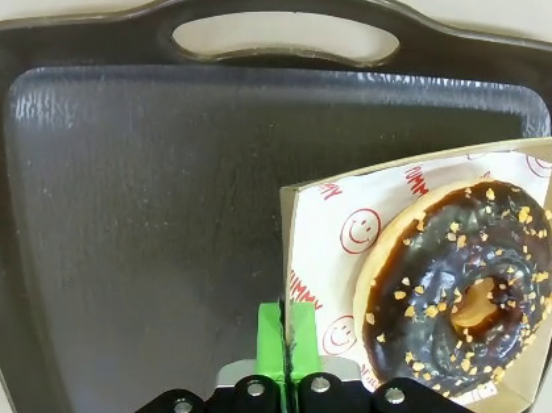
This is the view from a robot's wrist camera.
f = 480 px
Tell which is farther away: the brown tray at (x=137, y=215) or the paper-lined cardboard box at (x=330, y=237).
The brown tray
